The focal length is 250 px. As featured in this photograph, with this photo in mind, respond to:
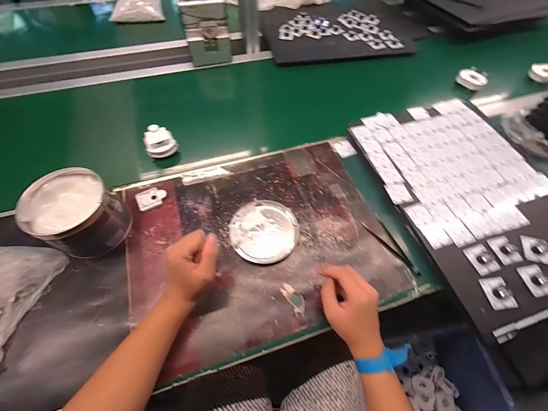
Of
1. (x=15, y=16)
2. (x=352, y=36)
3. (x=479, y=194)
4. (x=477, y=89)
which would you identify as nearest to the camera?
(x=479, y=194)

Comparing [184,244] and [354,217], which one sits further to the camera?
[354,217]

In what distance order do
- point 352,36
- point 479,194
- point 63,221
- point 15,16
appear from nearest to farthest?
point 63,221 < point 479,194 < point 352,36 < point 15,16

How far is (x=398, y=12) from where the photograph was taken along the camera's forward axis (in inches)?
39.16

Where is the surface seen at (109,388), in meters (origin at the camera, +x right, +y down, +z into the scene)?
(-0.216, 0.241, 0.335)

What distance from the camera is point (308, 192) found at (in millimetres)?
550

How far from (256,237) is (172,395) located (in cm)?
67.6

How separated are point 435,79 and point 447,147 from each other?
36.1 cm

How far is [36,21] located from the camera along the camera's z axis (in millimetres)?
1158

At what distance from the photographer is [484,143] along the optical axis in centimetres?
60.3

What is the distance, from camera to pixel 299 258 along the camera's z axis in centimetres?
47.0

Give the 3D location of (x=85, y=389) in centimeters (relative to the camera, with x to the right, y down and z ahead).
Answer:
(-24.6, 24.1, 33.3)

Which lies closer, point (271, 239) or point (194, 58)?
point (271, 239)

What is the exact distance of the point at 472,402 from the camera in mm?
870

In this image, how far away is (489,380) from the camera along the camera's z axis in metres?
0.792

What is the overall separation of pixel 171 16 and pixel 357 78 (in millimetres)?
733

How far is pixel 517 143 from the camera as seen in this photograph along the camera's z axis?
636 mm

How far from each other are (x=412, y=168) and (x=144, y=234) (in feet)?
1.876

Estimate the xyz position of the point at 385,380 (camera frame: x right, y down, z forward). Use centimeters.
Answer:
(15.6, 24.6, 35.8)

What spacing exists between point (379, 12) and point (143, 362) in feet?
4.232

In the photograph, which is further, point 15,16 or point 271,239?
point 15,16

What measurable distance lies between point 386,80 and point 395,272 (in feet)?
2.133

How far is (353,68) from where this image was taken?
2.722 ft
